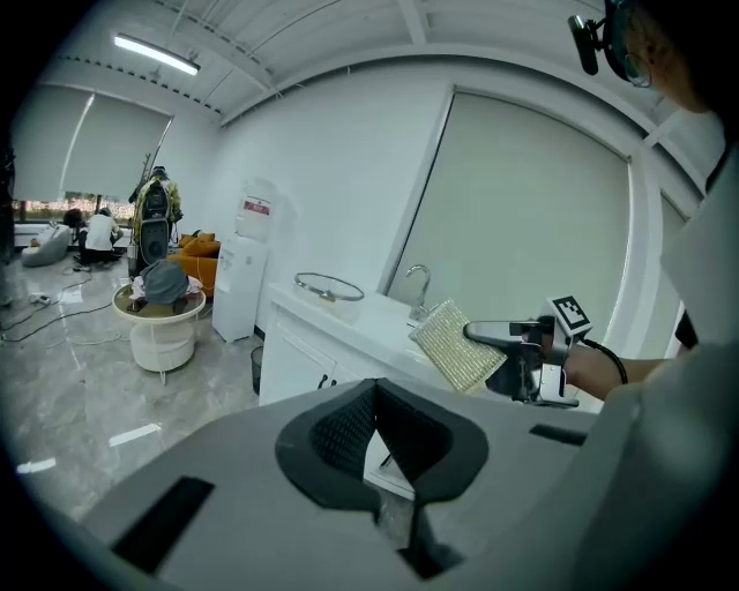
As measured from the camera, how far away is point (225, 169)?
185.0 centimetres

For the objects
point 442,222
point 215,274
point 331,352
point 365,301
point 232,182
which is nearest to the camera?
point 331,352

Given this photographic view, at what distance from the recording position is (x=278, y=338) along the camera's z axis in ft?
2.12

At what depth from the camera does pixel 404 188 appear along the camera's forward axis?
901mm

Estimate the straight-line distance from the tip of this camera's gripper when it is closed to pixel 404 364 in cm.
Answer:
36.5

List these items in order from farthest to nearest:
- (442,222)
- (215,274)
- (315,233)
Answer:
(215,274) → (315,233) → (442,222)

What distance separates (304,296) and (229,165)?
115.43 inches

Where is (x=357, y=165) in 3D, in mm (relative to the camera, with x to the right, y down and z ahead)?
(-87, -863, 1010)

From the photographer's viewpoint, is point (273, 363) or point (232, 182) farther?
point (232, 182)

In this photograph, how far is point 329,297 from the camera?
0.62m

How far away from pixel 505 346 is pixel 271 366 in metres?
0.82

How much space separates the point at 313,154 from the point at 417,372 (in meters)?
1.64

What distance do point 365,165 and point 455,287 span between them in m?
0.97

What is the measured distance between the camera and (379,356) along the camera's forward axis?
0.47m

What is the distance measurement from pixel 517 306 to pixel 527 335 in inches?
36.84

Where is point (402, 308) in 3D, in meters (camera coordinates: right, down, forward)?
(0.172, 0.077, 0.926)

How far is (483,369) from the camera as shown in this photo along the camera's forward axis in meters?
0.21

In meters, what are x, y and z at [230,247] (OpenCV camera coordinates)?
(-1.068, -0.359, 1.099)

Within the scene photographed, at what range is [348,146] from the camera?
40.61 inches

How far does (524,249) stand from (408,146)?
0.95m

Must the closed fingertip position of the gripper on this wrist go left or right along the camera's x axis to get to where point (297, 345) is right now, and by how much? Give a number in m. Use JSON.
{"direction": "left", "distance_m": 0.279}

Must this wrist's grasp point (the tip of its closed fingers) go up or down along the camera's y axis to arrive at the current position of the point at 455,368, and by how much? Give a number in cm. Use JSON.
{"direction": "down", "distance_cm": 5.7}

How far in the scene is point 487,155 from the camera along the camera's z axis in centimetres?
85.2

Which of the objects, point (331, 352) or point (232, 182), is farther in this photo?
point (232, 182)

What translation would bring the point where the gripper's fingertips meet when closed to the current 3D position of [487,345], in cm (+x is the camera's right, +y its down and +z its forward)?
(16.1, 2.0, 10.8)

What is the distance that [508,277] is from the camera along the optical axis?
0.87 m
